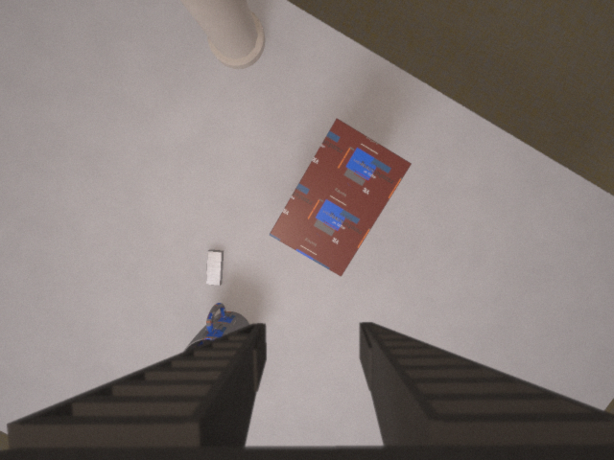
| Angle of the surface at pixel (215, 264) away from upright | 89° |
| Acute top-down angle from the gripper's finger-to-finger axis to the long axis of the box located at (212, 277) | 84° |
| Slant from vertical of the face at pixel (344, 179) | 90° |
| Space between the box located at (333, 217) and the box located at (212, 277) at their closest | 12.7 cm |
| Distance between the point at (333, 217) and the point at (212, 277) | 31.4 cm |
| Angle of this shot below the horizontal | 82° |
